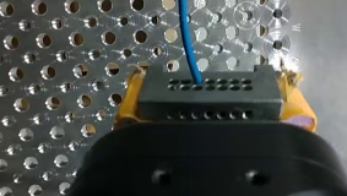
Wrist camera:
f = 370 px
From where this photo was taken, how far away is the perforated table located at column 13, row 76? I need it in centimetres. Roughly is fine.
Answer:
24 centimetres
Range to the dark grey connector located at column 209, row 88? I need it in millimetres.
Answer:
113 millimetres
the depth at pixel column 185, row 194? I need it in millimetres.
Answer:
67 millimetres
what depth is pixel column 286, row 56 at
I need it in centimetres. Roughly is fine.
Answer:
25 centimetres
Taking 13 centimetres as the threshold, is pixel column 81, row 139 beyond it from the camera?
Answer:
yes
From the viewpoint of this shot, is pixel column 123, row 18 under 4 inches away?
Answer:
no
